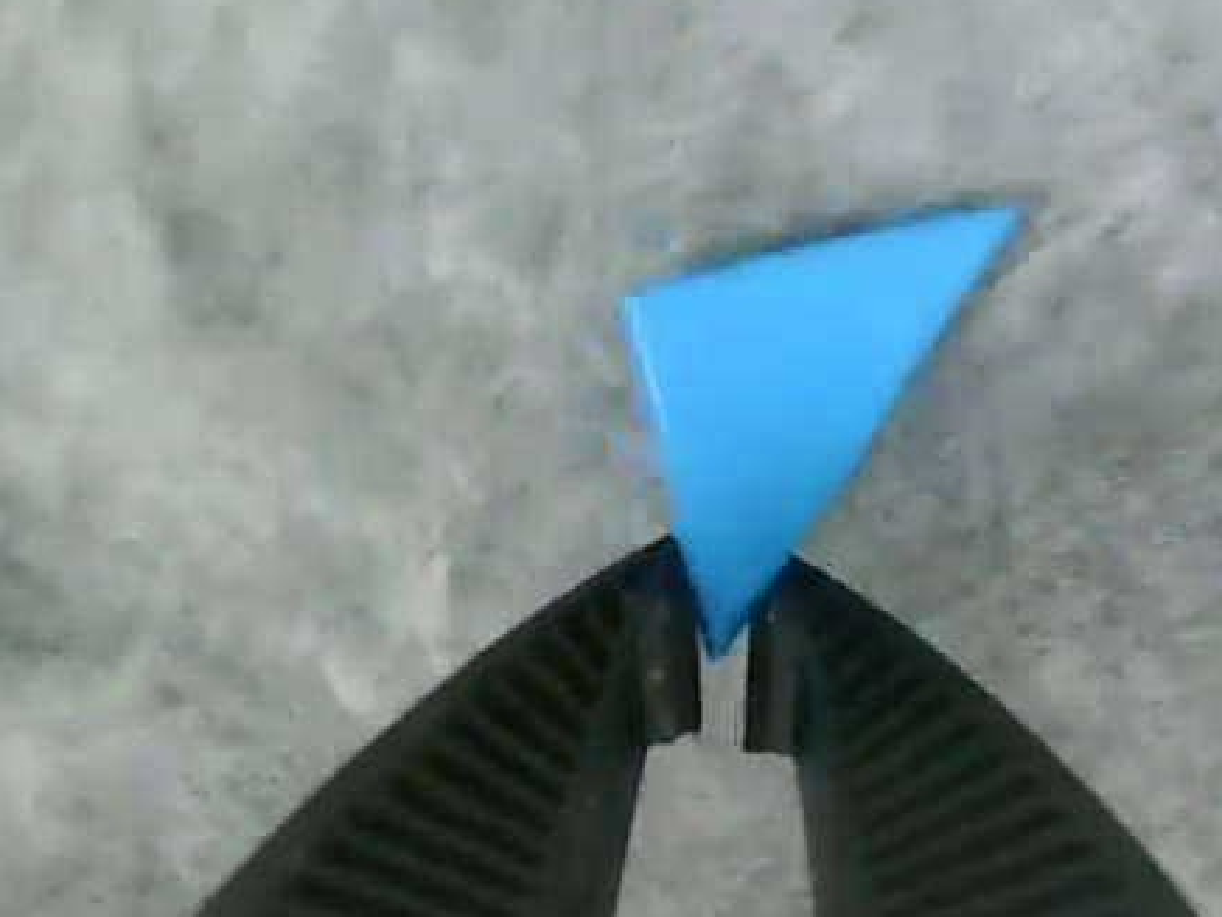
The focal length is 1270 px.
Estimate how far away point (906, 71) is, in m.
0.11
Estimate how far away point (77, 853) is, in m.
0.14
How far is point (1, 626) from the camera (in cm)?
12.9
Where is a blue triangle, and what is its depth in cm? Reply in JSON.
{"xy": [788, 363], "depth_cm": 10.9}
